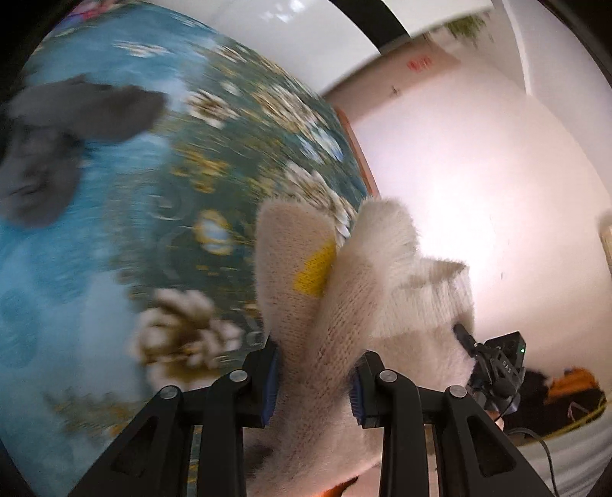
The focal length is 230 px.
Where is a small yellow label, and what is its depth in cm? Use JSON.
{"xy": [311, 280], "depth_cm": 10.4}
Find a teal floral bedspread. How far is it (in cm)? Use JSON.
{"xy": [162, 211], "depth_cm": 31.2}
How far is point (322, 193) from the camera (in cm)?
70.0
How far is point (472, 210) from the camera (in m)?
1.63
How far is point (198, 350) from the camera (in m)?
0.28
